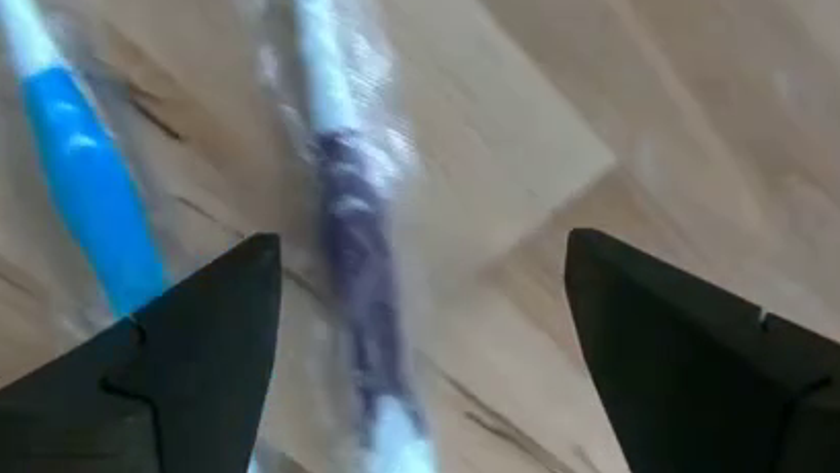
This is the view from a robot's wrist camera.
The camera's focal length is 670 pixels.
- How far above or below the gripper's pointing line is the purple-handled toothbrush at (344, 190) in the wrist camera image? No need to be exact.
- 1 centimetre up.
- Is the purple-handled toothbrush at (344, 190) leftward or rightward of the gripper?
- Left.
